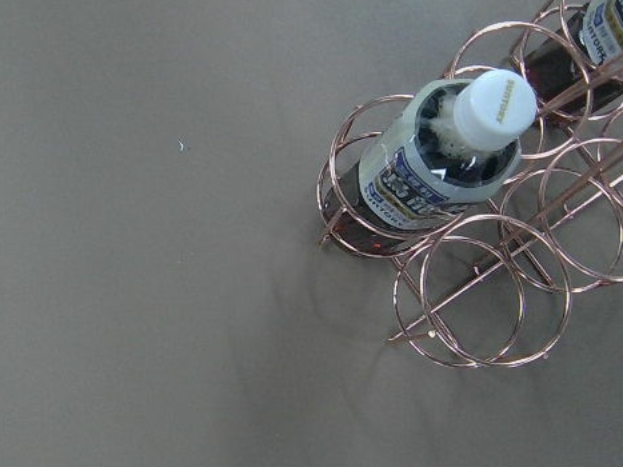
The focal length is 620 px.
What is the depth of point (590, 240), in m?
0.48
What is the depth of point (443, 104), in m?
0.29
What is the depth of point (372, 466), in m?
0.44
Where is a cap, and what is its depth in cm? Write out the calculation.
Location: (496, 107)
Opposite edges: (468, 84), (519, 135)
Size in pixels = sqrt((519 - 468)^2 + (135 - 84)^2) = 72 px
Physical size: about 3.0 cm
Depth = focal length * physical size / size in pixels = 620 * 3.0 / 72 = 25.8 cm
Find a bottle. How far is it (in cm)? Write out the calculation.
Location: (448, 152)
Opposite edges: (394, 123), (479, 202)
Size in pixels = sqrt((479 - 394)^2 + (202 - 123)^2) = 116 px
Physical size: about 5.6 cm
Depth = focal length * physical size / size in pixels = 620 * 5.6 / 116 = 29.9 cm
